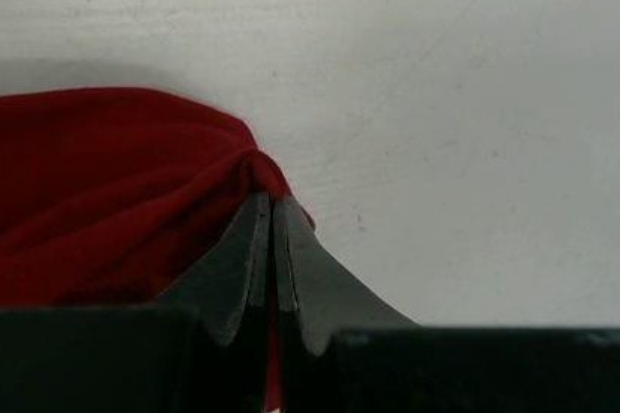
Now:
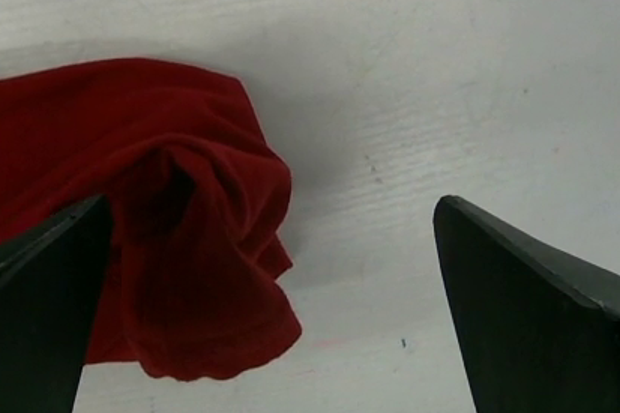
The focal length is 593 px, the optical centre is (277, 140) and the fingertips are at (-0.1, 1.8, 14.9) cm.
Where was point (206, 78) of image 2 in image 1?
[219, 117]
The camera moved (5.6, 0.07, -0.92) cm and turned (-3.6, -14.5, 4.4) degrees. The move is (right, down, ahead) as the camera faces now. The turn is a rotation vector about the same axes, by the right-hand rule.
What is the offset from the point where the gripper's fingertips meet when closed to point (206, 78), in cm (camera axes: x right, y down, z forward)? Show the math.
Match in image 1: (219, 117)
Lens distortion: small
Corrected for the turn = (219, 117) rotated by (3.6, 14.5, -4.4) degrees = (367, 78)
Shift in x = 367 − 206 = 161 px
Pixels from centre = 367 − 277 = 90 px
Depth = (focal length × move right − pixels from centre × move ahead) / shift = (593 × 5.6 − 90 × (-0.92)) / 161 = (3320.8 − (-82.8)) / 161 = 3403.6 / 161 = 21.1 cm
Right of the camera = (x − centre x) × depth / focal length = (206 − 277) × 21.1 / 593 = -2.5 cm
Down from the camera = (y − centre y) × depth / focal length = (78 − 140) × 21.1 / 593 = -2.2 cm
From the fingertips = (right, down, depth) − fingertips = (-2.5, -2.2, 21.1) − (-0.1, 1.8, 14.9) = (-2.4, -4.0, 6.2) cm
Would the fingertips close on that exact spot? no
